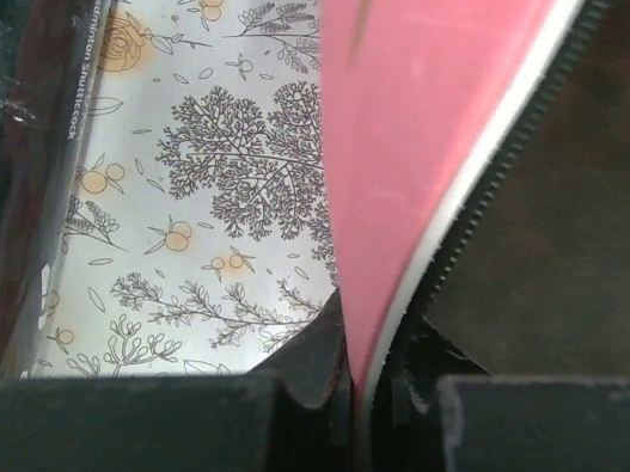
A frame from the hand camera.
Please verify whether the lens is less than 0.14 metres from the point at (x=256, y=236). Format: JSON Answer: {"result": false}
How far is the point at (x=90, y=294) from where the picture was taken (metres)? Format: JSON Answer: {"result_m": 0.266}
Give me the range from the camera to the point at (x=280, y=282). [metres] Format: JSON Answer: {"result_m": 0.267}
